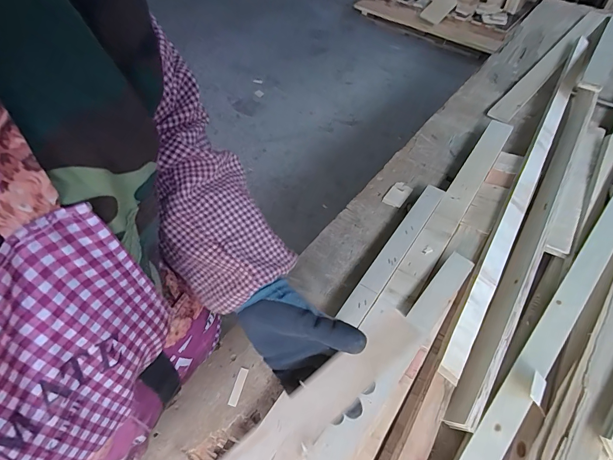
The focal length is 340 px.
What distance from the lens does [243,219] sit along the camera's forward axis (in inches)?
12.84

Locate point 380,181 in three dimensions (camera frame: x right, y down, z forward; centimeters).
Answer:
(15.6, -10.2, 71.4)

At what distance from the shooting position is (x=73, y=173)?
181 millimetres

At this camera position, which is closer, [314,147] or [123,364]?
[123,364]

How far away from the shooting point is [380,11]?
217.0 centimetres

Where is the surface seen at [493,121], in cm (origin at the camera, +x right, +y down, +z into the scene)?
(45.2, -26.0, 80.7)

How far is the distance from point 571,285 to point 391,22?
2163 mm

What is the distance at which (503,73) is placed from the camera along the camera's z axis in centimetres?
95.1

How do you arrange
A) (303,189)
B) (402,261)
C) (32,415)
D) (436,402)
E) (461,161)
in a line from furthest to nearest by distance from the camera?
(303,189) → (461,161) → (402,261) → (436,402) → (32,415)

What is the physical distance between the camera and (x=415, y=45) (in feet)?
7.062

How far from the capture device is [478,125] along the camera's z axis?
2.683 feet

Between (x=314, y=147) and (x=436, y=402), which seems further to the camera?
(x=314, y=147)

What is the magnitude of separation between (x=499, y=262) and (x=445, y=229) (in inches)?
4.13

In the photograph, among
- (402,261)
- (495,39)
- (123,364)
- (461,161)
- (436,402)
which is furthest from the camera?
(495,39)

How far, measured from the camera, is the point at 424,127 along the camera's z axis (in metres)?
0.816

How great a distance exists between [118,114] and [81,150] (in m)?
0.027

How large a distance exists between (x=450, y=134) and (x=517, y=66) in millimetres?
408

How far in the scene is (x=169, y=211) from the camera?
30.5 cm

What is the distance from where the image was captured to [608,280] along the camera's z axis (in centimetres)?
49.0

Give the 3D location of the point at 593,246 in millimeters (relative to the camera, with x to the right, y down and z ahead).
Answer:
(476, 27, 538)

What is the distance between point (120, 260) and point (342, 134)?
1637 mm

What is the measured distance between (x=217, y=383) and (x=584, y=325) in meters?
0.528

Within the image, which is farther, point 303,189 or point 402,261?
point 303,189
